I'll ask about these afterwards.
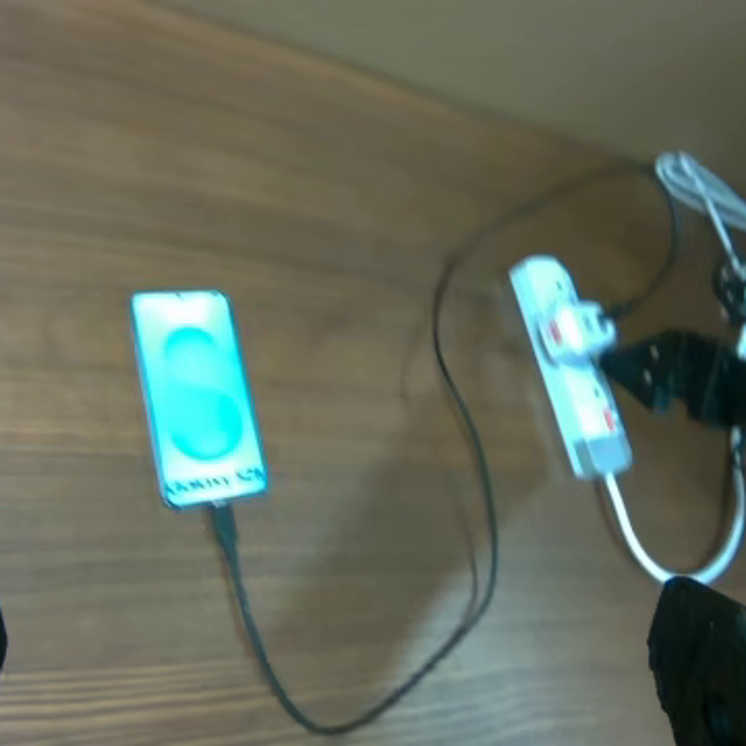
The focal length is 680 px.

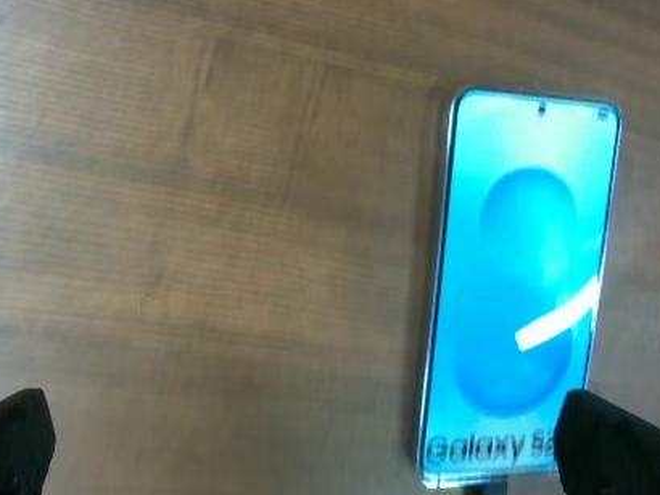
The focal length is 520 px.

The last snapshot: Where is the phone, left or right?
right
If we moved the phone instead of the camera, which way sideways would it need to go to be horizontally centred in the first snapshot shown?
right
